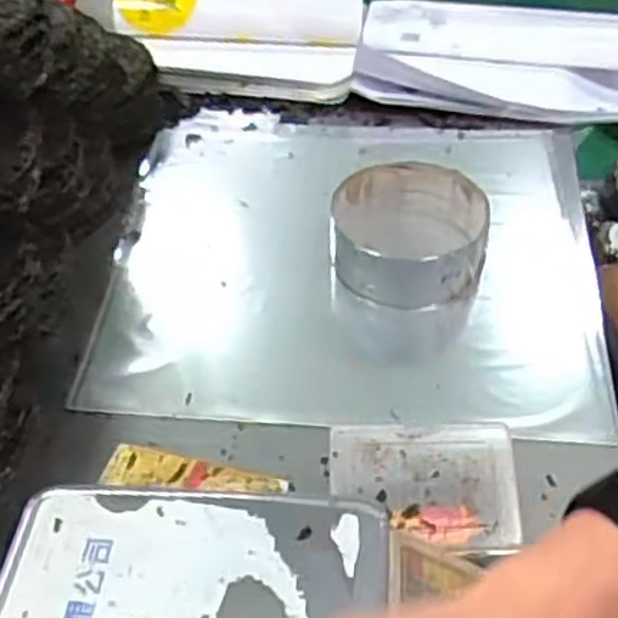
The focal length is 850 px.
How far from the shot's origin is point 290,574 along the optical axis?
0.51m

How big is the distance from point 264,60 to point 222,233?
0.50 meters

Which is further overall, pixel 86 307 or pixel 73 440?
pixel 86 307

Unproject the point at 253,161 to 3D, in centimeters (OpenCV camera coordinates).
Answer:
(-8.6, -23.2, 134.8)

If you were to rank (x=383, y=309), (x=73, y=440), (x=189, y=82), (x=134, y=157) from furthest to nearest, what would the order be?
(x=189, y=82)
(x=134, y=157)
(x=383, y=309)
(x=73, y=440)

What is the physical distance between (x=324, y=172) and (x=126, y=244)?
1.076ft

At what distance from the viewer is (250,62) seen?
1.59 metres

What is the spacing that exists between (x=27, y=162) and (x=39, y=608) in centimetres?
59.3

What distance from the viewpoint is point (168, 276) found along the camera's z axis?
1.15 meters

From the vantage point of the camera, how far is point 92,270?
1144 mm

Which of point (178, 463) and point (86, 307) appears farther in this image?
point (86, 307)

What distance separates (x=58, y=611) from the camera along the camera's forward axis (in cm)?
50.3

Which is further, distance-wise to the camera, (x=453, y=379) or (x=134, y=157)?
(x=134, y=157)

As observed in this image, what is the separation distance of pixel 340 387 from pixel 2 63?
1.664 ft

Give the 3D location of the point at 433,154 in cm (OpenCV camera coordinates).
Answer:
(21.1, -26.1, 142.0)

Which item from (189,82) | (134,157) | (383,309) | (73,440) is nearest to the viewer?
(73,440)

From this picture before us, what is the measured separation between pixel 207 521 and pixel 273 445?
411 millimetres

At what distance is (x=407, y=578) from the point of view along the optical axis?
55.6 cm

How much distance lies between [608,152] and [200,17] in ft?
4.39

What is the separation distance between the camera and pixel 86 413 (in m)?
0.98

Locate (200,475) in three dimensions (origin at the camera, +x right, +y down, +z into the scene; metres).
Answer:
(-0.110, 0.170, 0.869)

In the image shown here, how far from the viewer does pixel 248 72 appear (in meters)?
1.59

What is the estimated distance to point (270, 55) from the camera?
160.0 centimetres
